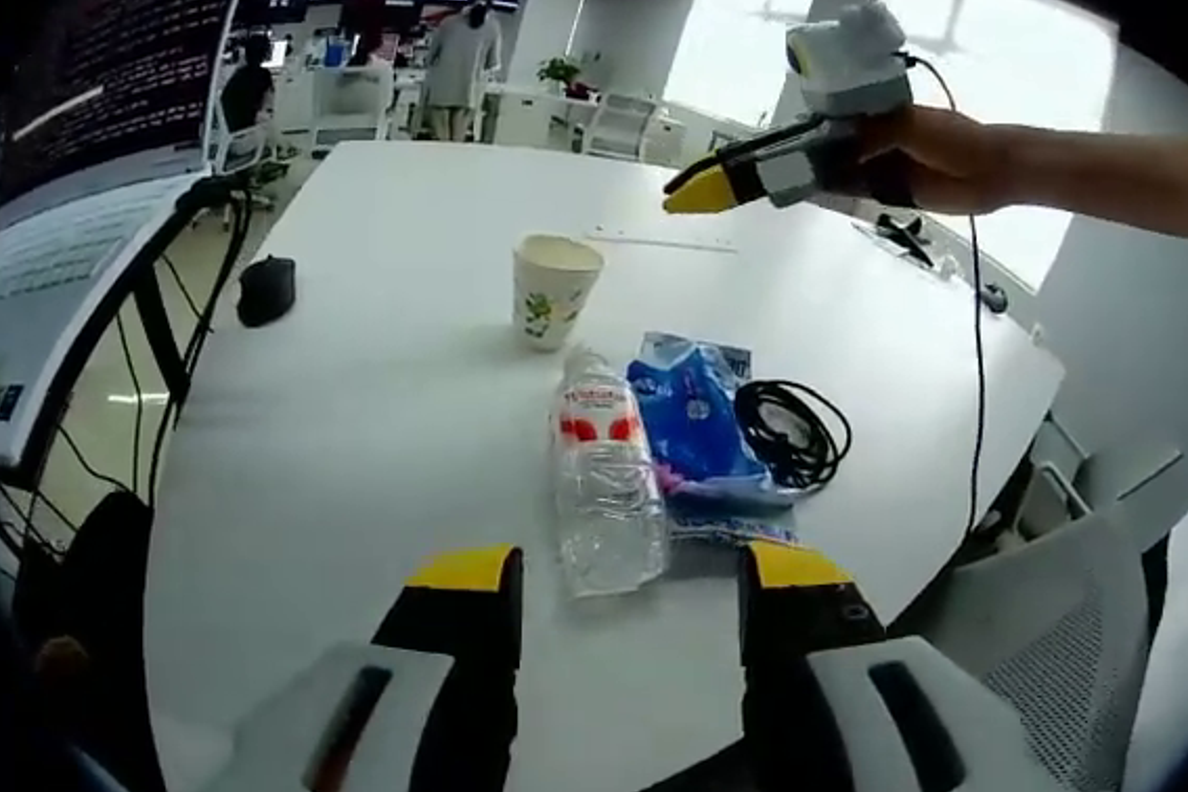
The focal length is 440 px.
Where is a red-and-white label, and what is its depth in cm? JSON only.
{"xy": [598, 418], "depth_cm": 24.2}
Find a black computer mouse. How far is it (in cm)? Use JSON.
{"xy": [265, 288], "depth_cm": 28.6}
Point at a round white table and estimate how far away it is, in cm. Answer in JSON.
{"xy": [367, 380], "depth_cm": 28.1}
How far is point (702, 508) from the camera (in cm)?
25.2
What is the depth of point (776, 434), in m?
0.31
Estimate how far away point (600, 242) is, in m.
0.60
